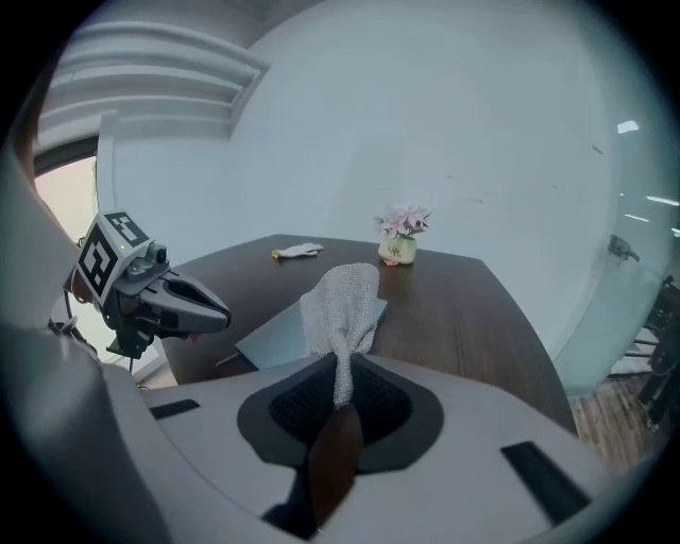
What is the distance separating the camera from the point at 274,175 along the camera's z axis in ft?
3.055

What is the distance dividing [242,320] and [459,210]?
2.689ft

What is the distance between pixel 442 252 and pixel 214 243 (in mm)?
1579

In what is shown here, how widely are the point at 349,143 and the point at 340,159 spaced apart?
0.090 metres

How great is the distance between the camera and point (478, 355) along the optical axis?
18.1cm

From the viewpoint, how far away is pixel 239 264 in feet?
1.795

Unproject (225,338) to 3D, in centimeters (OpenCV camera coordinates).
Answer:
(-19.4, 10.7, 22.1)

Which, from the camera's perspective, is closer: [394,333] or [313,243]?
[394,333]

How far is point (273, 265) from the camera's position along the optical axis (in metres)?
0.531

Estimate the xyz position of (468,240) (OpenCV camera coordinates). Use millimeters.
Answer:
(539, -144, 592)

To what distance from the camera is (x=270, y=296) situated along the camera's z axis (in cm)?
34.5

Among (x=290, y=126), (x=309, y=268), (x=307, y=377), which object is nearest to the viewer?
(x=307, y=377)

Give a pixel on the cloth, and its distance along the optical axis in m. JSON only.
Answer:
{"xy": [343, 302], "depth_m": 0.123}

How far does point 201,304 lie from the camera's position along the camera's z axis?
0.489ft

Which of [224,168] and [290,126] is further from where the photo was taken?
[224,168]

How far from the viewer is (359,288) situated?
0.128 meters

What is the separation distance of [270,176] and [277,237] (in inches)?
17.24

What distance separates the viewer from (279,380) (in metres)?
0.065
